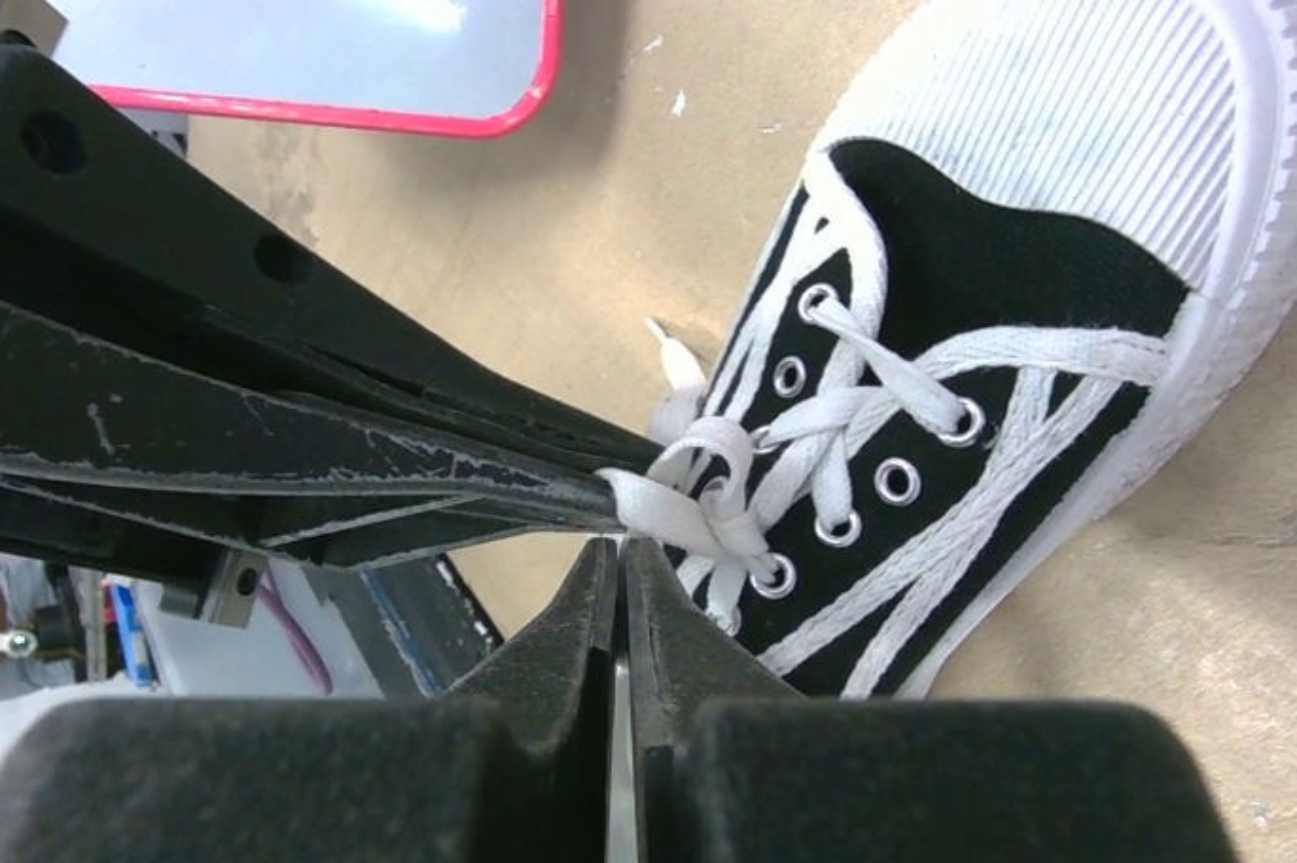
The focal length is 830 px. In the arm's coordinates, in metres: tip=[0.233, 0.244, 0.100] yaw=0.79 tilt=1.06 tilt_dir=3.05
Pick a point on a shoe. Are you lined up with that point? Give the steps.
Shoe: pixel (1042, 254)
Spot straight below the gripper: (894, 490)
Error right in the picture ≈ 0.050 m
Error up in the picture ≈ 0.051 m
Picture right, in the arm's axes = (cos(yaw), sin(yaw)) = (cos(0.79), sin(0.79)) = (0.704, 0.710)
Picture up, in the arm's axes = (-sin(yaw), cos(yaw)) = (-0.710, 0.704)
Move = error right × picture right + error up × picture up = 0.050 × (0.704, 0.710) + 0.051 × (-0.710, 0.704) = (-0.001, 0.071) m
Target = tip + move = (0.233, 0.244) + (-0.001, 0.071) = (0.232, 0.315) m
Distance to move = √((-0.001)² + 0.071²) = 0.071 m
Lined up (within 0.02 m)? 0.071 ≥ 0.02, so no
